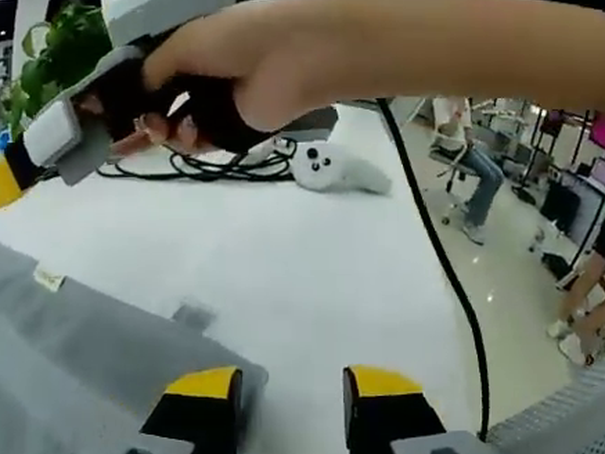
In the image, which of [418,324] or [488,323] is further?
[488,323]

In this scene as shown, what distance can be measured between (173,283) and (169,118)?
119mm

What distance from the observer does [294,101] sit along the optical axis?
111 mm

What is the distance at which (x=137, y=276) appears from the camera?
19.1 centimetres

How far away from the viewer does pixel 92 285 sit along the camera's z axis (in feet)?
0.56

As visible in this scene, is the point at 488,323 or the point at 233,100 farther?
the point at 488,323

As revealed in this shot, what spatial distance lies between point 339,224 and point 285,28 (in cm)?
23.4

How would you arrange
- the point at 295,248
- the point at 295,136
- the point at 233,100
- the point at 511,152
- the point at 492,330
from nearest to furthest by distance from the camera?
1. the point at 233,100
2. the point at 295,248
3. the point at 295,136
4. the point at 492,330
5. the point at 511,152

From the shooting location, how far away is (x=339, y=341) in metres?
0.18

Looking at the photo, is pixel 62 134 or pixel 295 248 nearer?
pixel 62 134

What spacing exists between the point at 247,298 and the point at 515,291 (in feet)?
7.64

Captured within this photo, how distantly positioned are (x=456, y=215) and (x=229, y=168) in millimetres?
2748

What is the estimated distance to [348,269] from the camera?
24.5 centimetres

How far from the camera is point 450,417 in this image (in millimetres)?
131

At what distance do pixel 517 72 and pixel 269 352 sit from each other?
0.611ft

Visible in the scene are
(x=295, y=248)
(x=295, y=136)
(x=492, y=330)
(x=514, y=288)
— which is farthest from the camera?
(x=514, y=288)

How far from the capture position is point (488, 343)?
1.33 metres

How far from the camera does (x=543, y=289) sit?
5.973 feet

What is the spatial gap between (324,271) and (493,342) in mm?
1665

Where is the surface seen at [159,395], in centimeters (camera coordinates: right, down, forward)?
(-7.4, 8.6, 12.1)

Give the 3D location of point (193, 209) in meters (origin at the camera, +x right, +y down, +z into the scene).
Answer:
(-0.112, -0.018, 0.286)

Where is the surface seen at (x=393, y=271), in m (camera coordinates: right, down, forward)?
(0.082, 0.040, 0.252)

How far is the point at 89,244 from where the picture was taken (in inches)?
8.21
